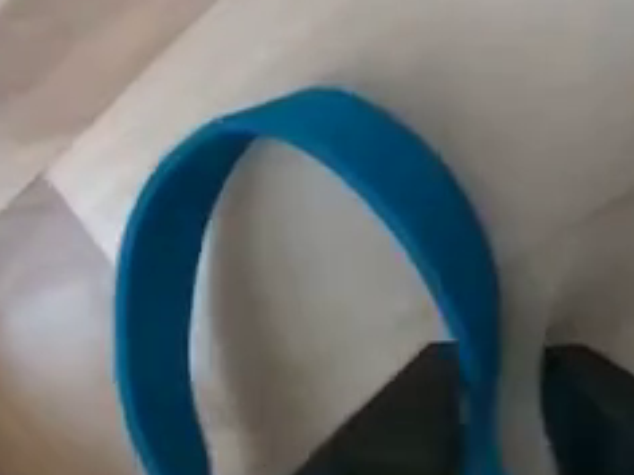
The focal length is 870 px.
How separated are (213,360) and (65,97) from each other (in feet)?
0.136

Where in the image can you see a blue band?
(345, 312)

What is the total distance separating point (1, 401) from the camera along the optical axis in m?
0.151

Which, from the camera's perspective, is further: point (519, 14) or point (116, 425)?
point (116, 425)

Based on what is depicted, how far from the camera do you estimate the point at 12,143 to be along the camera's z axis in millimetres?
127

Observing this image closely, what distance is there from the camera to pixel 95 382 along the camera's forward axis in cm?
13.9

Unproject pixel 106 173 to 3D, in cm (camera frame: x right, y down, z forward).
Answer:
(-2.8, -0.9, 12.2)

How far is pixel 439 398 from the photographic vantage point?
0.087 metres

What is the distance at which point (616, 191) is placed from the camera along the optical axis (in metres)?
0.092

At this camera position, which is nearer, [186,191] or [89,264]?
[186,191]

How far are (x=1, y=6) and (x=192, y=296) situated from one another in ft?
0.151

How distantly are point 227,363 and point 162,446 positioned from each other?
0.014 metres

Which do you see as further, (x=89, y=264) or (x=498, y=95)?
(x=89, y=264)

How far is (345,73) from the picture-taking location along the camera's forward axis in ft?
0.331

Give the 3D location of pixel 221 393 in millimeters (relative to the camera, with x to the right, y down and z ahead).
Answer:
(-13, 23, 128)

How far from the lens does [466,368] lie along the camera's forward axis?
96 millimetres

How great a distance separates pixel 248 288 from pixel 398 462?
0.158ft

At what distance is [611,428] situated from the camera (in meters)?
0.079
